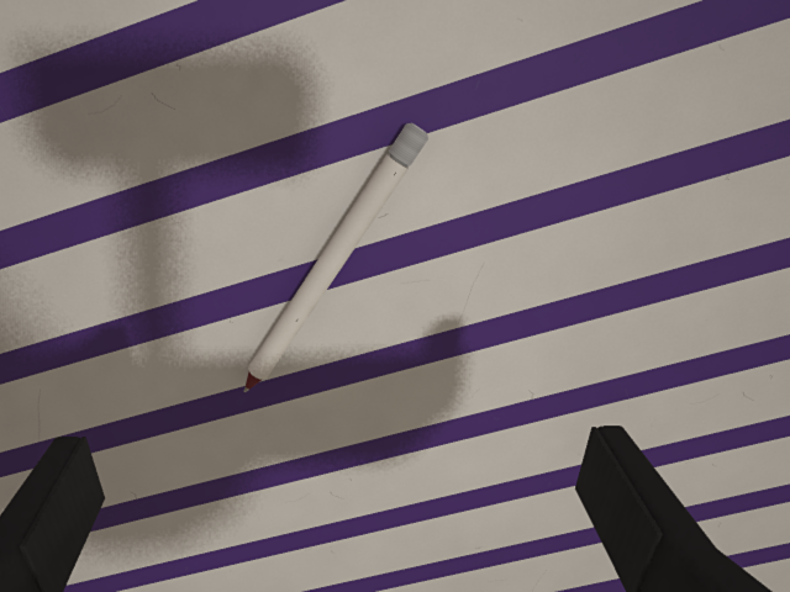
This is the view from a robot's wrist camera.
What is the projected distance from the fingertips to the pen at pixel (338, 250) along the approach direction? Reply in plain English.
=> The axial distance from the jaws to the pen at pixel (338, 250) is 7 cm.
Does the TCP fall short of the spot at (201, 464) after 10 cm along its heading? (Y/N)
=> N
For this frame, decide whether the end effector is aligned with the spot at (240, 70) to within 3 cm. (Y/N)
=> N
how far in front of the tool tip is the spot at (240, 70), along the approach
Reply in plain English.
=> Moving straight along its axis, the tool tip reaches the level of the spot at (240, 70) after 8 cm.
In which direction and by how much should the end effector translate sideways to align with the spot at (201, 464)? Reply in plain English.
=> For the fingers to line up with the spot at (201, 464), the hand should shift 5 cm to the left.
